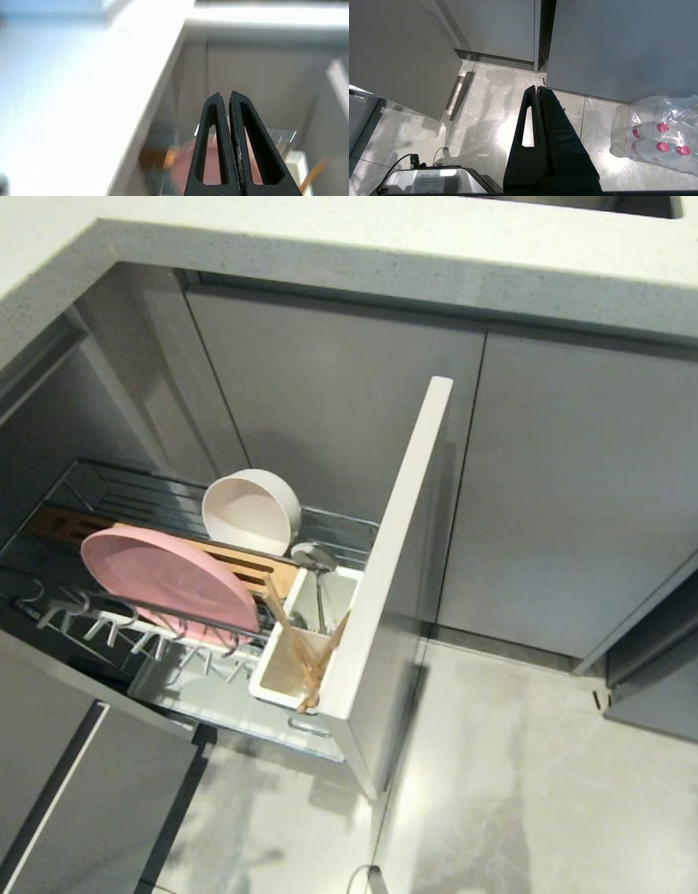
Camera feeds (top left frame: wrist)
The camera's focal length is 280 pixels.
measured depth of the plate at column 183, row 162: 63 cm
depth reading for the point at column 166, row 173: 65 cm
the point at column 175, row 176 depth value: 62 cm
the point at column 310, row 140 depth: 62 cm
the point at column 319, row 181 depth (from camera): 54 cm
